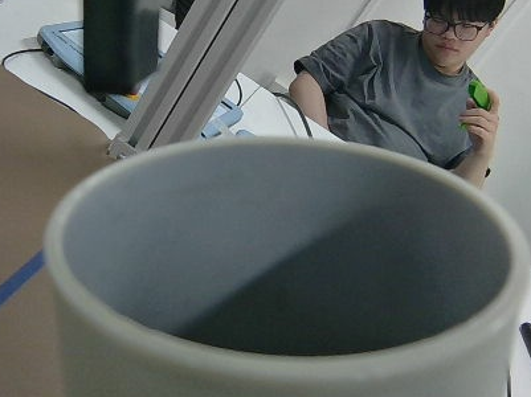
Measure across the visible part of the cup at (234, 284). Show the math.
True size ≈ 7.7 cm
Opposite edges: (53, 284), (527, 284)
Size in the image = 527 − 53 = 474 px
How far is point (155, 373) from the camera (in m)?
0.082
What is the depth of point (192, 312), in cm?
14.8
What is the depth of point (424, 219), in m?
0.129
